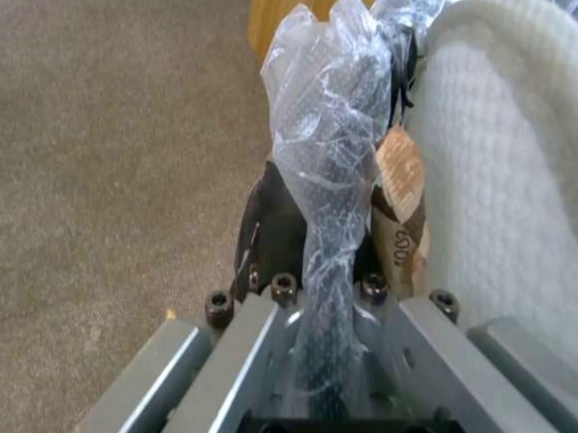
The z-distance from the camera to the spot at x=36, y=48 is 21.6 inches.
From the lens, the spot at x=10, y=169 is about 17.4 inches away.
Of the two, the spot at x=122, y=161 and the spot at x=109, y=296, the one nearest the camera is the spot at x=109, y=296.
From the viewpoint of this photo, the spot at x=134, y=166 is 19.8 inches away.
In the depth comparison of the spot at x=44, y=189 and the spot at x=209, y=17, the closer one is the spot at x=44, y=189.
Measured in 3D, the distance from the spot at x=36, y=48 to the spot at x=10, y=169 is 8.2 inches.
